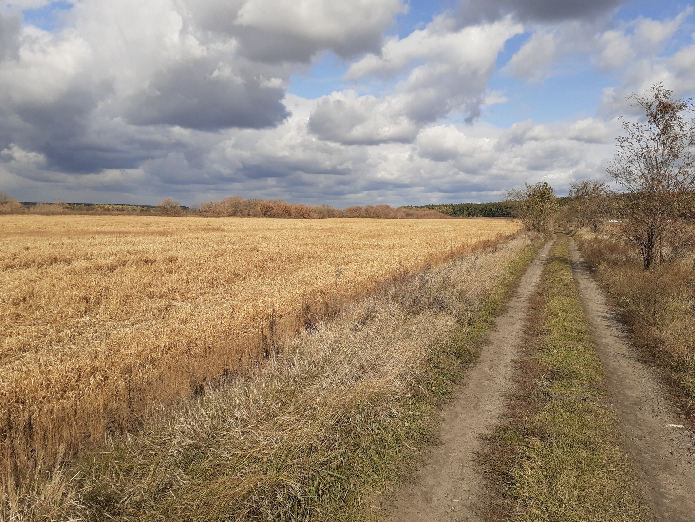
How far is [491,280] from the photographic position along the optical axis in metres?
15.3

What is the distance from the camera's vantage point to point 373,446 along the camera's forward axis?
15.9ft

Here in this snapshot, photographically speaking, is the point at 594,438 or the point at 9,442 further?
the point at 594,438

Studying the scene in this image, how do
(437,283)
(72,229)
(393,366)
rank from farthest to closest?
(72,229)
(437,283)
(393,366)

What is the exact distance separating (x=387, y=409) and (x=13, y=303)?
12614 millimetres

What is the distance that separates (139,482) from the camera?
12.5ft

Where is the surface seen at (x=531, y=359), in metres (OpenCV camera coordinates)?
(4.24, 2.26, 8.00)

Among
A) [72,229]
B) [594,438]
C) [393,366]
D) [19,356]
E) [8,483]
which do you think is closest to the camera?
[8,483]

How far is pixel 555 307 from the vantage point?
12.3m

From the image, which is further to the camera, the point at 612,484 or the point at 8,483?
the point at 612,484

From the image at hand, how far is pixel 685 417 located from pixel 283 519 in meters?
6.49

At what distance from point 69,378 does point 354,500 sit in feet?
18.5

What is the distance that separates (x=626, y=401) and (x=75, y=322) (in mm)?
13508

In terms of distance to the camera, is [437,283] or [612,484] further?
[437,283]

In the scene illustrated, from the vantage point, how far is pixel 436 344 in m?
8.27

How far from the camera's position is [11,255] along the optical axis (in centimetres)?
1969

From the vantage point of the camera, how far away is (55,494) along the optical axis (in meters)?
3.37

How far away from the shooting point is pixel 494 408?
593 centimetres

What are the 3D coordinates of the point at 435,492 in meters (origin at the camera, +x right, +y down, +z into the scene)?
(1.04, 2.76, 4.13)

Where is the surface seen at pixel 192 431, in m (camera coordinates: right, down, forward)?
(-1.98, 2.17, 4.43)

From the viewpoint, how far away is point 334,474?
421cm

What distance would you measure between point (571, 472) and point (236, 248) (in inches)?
1020

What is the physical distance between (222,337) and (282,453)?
16.5 feet
